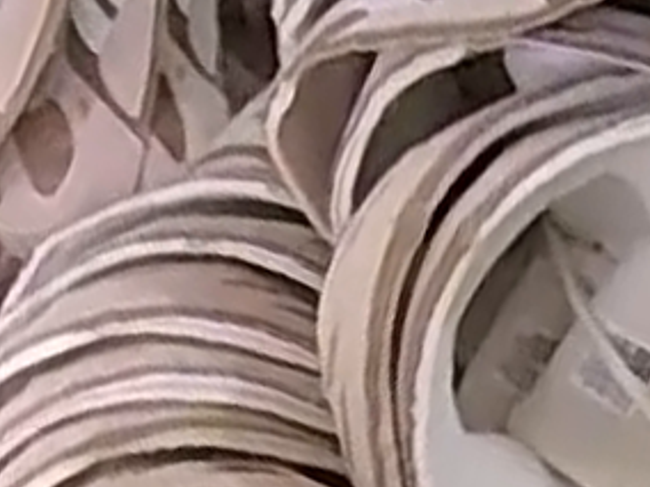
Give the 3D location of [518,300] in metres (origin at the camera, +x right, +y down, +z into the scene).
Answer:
(0.068, 0.020, 0.587)

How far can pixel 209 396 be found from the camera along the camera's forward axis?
1.868 ft

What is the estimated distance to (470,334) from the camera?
58.9 cm

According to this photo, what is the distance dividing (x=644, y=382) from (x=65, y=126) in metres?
0.367

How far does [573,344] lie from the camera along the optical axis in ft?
1.852

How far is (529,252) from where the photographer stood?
1.935ft

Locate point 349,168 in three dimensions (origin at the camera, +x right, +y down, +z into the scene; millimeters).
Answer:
(8, -25, 560)

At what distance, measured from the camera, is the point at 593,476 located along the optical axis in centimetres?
54.7

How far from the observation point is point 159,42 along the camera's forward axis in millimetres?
823

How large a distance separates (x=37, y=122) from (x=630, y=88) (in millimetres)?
385

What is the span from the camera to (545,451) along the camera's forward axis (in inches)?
21.76

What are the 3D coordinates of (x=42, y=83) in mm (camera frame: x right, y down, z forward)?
(-128, -73, 805)

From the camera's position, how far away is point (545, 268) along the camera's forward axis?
1.923 ft

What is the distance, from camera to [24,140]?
2.675ft

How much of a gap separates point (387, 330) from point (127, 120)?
369 mm
